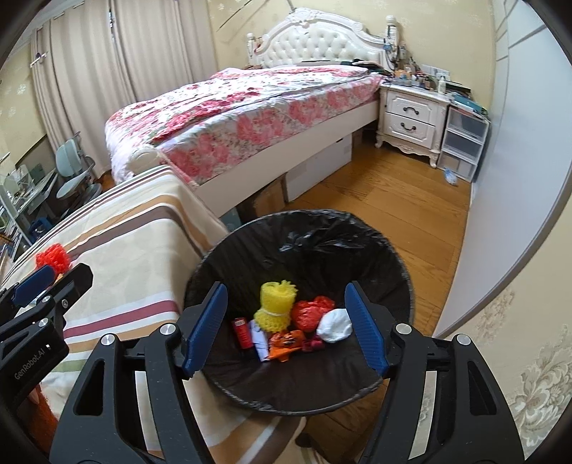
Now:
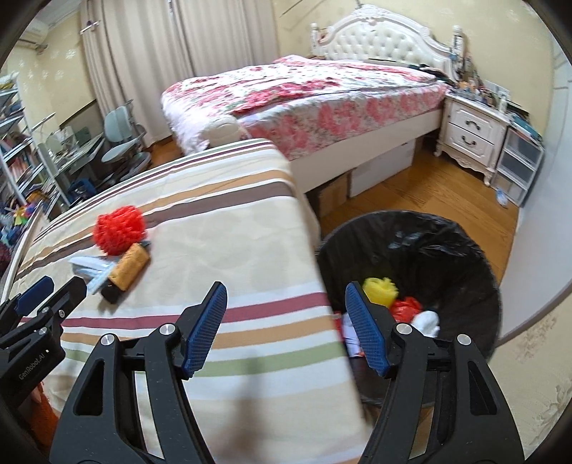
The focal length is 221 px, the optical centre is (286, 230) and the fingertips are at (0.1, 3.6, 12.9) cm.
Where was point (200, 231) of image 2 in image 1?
[101, 258]
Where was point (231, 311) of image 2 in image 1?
[110, 319]
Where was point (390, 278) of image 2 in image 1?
[289, 280]
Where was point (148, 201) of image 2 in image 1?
[76, 237]
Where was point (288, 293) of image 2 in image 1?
[145, 302]
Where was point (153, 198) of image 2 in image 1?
[79, 233]
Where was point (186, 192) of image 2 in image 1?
[99, 226]
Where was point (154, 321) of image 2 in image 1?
[72, 331]
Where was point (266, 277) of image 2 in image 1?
[133, 291]
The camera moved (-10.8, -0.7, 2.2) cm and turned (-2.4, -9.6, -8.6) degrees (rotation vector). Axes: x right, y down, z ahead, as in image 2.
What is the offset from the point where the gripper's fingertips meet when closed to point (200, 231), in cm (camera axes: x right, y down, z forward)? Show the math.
In image 1: (101, 258)
Lens distortion: too large to triangulate
Depth ~ 22.0 cm
Right of the camera ~ -9.1 cm
Down from the camera ~ 0.1 cm
Offset = (right, down, depth) - fingertips = (-9.1, 0.1, 22.0) - (0.1, 3.6, 12.9) = (-9.2, -3.5, 9.1) cm
Is that point where the fingertips would close? no
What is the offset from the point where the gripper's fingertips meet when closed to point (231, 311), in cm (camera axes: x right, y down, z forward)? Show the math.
In image 1: (110, 319)
Lens distortion: too large to triangulate
Depth ~ 15.6 cm
Right of the camera ~ -4.2 cm
Down from the camera ~ 6.1 cm
Offset = (right, down, depth) - fingertips = (-4.2, 6.1, 15.6) - (0.1, 3.6, 12.9) = (-4.3, 2.5, 2.7) cm
Is that point where the fingertips would close? no
